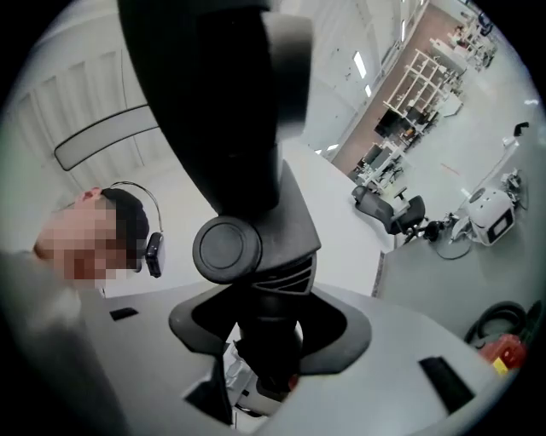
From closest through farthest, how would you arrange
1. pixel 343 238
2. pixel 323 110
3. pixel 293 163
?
pixel 343 238 < pixel 293 163 < pixel 323 110

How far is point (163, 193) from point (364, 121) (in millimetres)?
7032

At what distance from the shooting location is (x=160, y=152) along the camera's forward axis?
108.3cm

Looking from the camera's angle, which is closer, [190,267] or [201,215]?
[190,267]

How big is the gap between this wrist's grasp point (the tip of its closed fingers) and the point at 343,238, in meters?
1.363

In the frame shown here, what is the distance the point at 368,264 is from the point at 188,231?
168.8cm

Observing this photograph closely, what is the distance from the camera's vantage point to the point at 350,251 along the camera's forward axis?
1.162 metres

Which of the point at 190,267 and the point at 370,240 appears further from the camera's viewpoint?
the point at 370,240

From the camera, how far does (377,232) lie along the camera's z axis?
1.519 m

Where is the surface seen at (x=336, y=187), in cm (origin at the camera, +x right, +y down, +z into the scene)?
(94.1, -41.9, 179.1)

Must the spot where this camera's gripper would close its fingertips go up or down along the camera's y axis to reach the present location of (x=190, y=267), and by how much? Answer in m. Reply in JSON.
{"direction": "down", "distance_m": 0.275}

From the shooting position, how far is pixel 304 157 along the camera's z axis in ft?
6.732

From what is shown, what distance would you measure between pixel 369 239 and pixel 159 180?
2.390 metres

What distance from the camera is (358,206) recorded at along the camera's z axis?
1.533 meters

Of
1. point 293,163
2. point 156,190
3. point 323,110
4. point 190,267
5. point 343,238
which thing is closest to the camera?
point 190,267

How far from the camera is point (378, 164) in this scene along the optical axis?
3.100 meters

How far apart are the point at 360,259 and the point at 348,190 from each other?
1185 mm

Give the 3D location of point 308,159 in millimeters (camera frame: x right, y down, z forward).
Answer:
(591, -952, 2044)

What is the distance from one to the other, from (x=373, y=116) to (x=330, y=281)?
6660mm

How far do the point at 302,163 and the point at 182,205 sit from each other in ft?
5.486

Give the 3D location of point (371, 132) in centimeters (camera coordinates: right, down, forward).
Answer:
(423.3, -361.0, 418.9)

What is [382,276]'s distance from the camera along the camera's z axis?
1072 millimetres

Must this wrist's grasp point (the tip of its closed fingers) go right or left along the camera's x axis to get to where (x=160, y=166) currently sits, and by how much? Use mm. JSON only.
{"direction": "left", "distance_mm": 1181}

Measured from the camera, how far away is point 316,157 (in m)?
2.226

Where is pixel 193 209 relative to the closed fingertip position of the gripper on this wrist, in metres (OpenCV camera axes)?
(-0.630, -0.106, 0.822)

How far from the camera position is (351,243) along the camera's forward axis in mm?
1234
